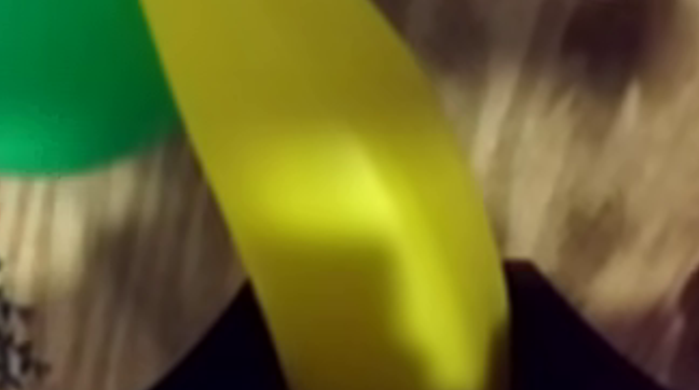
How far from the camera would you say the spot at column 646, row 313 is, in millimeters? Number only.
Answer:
183
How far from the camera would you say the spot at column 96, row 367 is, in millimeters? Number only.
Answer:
182
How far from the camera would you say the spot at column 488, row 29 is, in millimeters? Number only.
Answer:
165
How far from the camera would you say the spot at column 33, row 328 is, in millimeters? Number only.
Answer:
178
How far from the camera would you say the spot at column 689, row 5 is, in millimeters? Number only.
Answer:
161
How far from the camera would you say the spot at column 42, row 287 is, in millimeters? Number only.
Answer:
176
